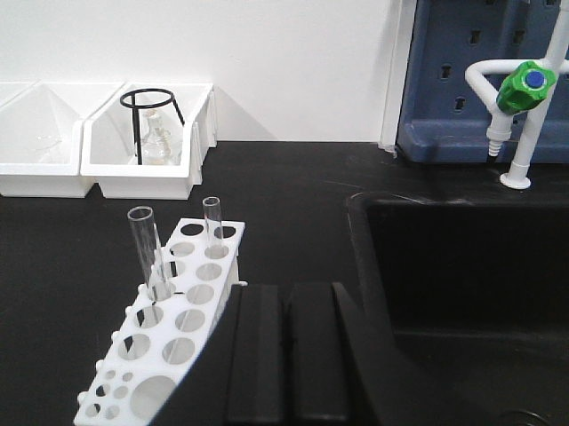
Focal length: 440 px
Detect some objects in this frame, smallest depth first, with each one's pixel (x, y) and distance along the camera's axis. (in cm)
- white test tube rack: [156, 345]; 32.6 cm
- glass test tube: [143, 227]; 32.8 cm
- glass test tube: [215, 249]; 41.8 cm
- white faucet: [499, 130]; 48.6 cm
- black ring stand: [135, 108]; 64.2 cm
- white plastic bin: [108, 148]; 68.8 cm
- clear glass bottle: [156, 148]; 70.2 cm
- black sink: [475, 293]; 73.5 cm
- blue pegboard: [443, 120]; 77.1 cm
- white plastic bin: [41, 136]; 77.2 cm

